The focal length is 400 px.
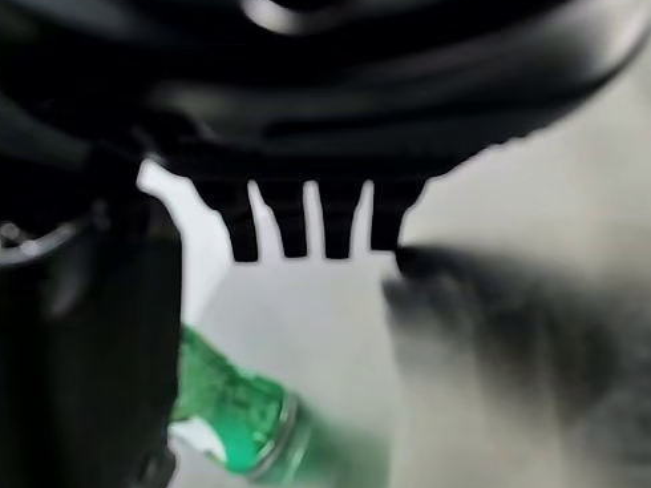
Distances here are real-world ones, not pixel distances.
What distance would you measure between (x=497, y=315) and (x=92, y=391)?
0.127 m

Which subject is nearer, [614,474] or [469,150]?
[469,150]

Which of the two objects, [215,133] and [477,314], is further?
[477,314]

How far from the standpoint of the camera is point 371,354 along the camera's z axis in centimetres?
14.7

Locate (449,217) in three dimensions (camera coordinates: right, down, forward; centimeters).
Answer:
(4.9, -1.0, 15.7)

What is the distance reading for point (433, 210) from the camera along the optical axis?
164 mm

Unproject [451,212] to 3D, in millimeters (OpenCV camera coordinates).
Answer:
(50, -12, 159)

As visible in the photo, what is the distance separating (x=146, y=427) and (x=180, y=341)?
18 millimetres

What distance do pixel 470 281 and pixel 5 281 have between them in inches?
5.09

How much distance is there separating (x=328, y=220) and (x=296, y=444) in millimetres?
87

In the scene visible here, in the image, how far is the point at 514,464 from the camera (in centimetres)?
11.7

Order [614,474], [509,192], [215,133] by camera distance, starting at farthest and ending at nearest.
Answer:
[509,192] > [614,474] > [215,133]

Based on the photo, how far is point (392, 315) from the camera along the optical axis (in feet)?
0.481

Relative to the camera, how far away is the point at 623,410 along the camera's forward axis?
0.109 metres

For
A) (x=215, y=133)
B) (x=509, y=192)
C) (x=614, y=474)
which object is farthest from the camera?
(x=509, y=192)

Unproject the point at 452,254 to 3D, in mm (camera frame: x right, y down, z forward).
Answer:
(47, 4, 147)

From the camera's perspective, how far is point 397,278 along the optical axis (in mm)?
149

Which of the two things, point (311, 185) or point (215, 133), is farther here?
point (311, 185)

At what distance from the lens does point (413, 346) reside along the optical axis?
14.3 centimetres

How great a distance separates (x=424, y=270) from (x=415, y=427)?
5.6 cm

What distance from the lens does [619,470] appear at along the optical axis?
0.104 meters

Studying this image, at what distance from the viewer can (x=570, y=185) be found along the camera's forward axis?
0.460 ft

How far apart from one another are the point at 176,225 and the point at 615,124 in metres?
0.148
